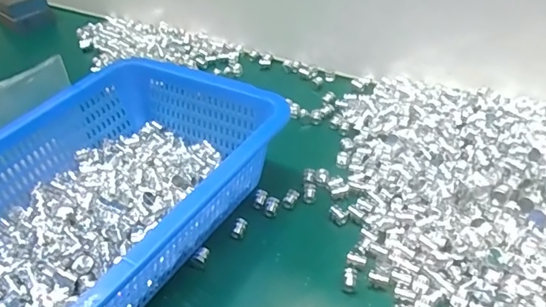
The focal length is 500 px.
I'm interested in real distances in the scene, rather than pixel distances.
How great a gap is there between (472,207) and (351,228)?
0.104 meters

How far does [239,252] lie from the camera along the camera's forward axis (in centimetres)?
44.4

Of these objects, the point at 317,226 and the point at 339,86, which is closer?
the point at 317,226

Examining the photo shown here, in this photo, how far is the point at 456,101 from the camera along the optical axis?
0.519 metres

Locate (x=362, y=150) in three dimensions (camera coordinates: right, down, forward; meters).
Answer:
(0.096, -0.004, 0.537)

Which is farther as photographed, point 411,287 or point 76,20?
point 76,20

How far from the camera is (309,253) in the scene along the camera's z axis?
443 mm

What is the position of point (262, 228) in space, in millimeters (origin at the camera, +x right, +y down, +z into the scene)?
(-10, 70, 466)

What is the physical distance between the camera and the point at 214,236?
1.483ft

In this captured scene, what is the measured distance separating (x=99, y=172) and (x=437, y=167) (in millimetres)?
321

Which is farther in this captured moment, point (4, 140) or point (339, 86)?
point (339, 86)

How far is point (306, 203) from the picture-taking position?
1.594ft

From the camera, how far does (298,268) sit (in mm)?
430

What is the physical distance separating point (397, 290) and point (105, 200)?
0.255 meters

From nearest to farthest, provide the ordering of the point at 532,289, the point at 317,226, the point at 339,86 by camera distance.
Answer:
the point at 532,289
the point at 317,226
the point at 339,86

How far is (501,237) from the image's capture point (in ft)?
1.327

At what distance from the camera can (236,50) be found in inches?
29.28

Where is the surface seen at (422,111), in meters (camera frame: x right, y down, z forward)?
(0.158, -0.045, 0.534)

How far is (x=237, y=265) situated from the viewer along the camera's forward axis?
43.4 cm

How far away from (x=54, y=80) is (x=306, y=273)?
319 millimetres

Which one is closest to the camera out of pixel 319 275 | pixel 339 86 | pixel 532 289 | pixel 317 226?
pixel 532 289

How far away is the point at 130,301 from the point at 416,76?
1.419ft

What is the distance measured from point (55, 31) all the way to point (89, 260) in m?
0.599
